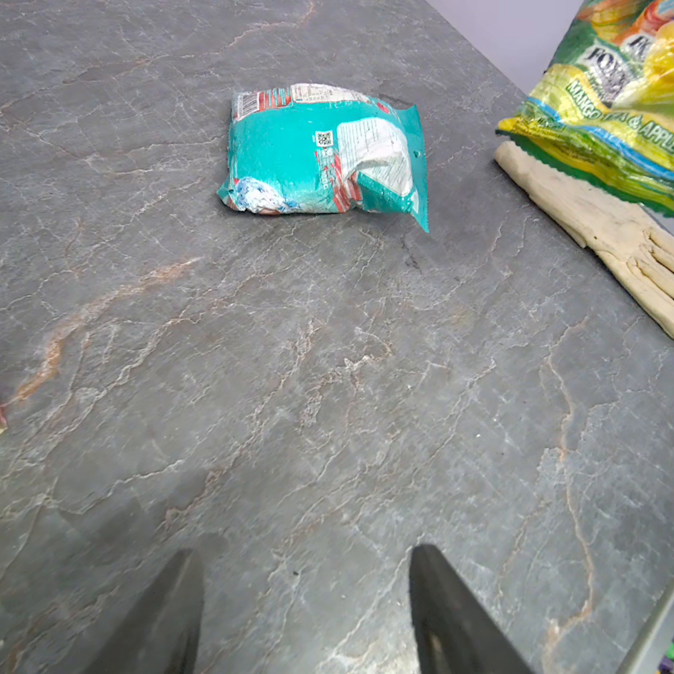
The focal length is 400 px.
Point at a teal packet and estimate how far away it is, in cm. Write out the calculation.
Position in the image: (325, 150)
Endpoints: (228, 142), (426, 163)
Size in pixels = √((426 − 228)² + (163 − 142)²) = 199 px
Actual size ≈ 14.9 cm
Depth = focal length × actual size ÷ size in pixels = 400 × 14.9 ÷ 199 = 29.9 cm
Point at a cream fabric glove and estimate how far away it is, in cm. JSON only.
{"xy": [657, 267], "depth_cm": 38.0}
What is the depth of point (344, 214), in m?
0.311
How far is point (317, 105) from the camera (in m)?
0.287
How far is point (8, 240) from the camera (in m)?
0.225
